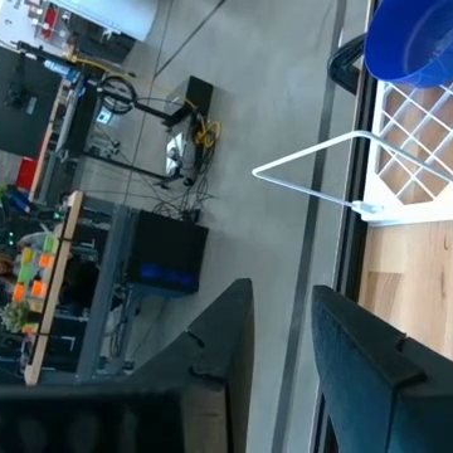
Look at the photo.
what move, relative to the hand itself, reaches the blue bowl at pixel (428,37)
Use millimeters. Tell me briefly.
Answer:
Travel 166 millimetres right, 98 millimetres up and 339 millimetres forward.
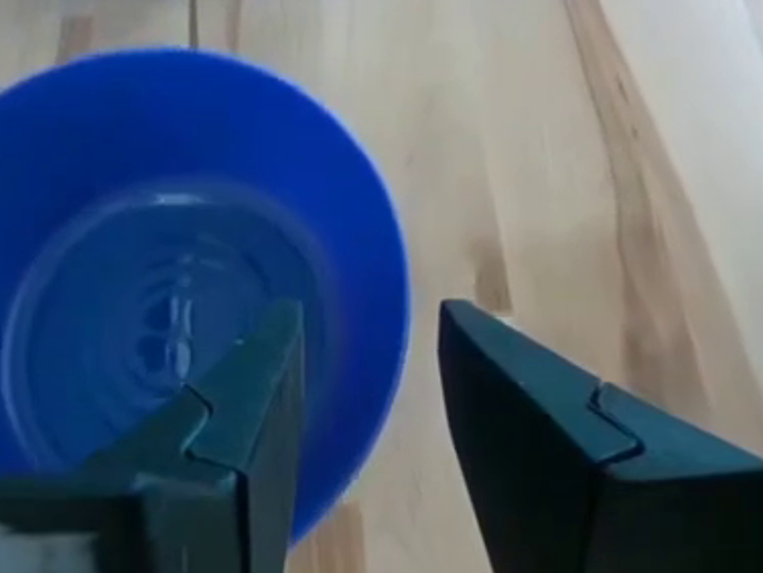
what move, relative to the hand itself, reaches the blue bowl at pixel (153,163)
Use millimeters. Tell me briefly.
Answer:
Travel 57 millimetres left, 9 millimetres up and 77 millimetres forward.
